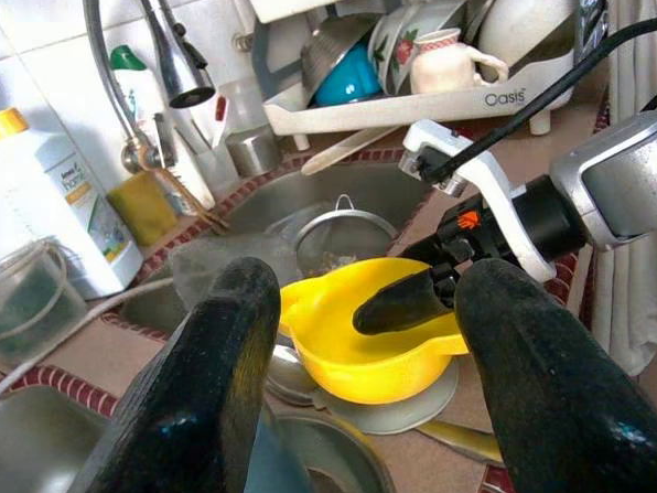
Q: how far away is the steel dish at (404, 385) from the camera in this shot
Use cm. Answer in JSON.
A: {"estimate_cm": 25.1}
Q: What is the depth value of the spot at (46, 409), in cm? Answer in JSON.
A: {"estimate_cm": 44.8}
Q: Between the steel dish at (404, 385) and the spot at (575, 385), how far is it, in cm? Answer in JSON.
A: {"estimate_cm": 19.9}
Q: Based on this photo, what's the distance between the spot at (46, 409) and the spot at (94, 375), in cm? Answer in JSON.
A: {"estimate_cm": 8.3}
